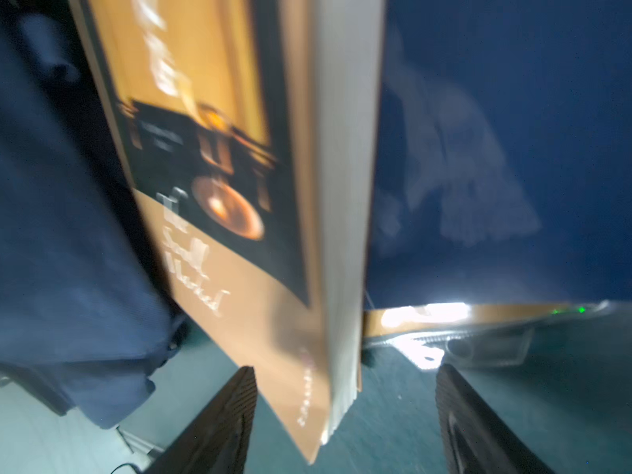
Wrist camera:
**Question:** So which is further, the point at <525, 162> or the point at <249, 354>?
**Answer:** The point at <249, 354>, I'd say.

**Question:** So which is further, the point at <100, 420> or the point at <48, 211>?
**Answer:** The point at <100, 420>, I'd say.

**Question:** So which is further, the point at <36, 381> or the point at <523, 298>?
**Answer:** The point at <36, 381>, I'd say.

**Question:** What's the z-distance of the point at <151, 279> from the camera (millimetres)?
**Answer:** 181 millimetres, roughly.

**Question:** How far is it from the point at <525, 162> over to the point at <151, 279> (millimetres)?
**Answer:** Best guess: 203 millimetres.

